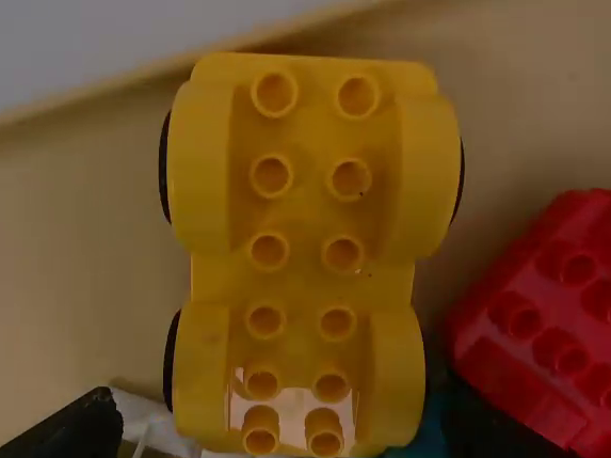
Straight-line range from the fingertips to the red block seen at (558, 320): 7 centimeters.
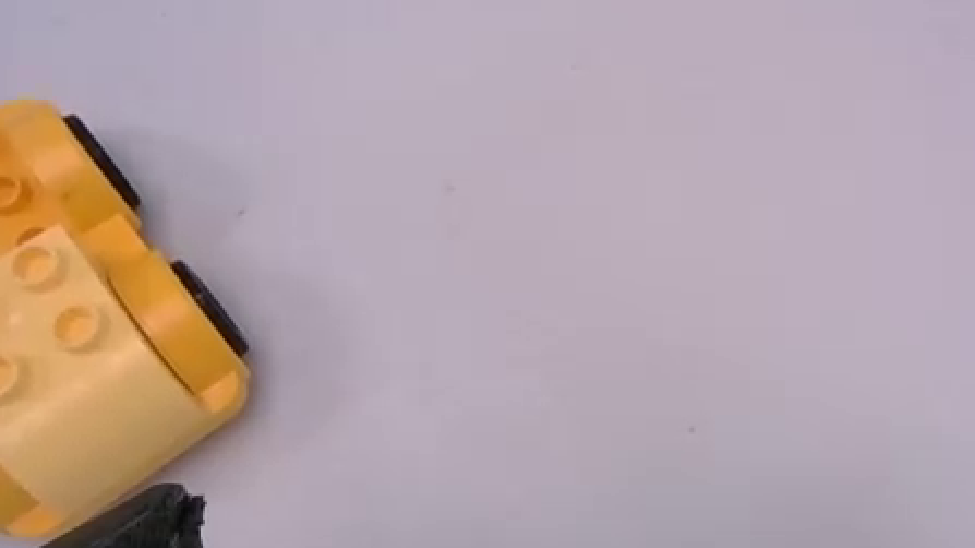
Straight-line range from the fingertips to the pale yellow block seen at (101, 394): 12 centimeters.
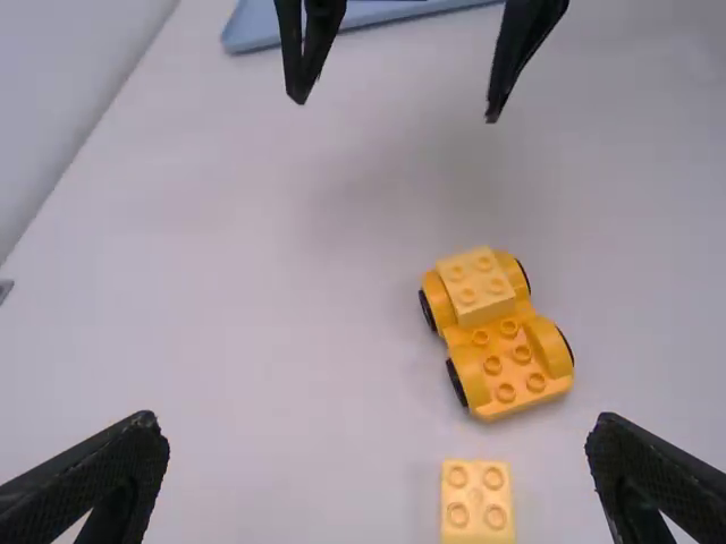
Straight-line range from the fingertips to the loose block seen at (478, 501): 13 centimeters.
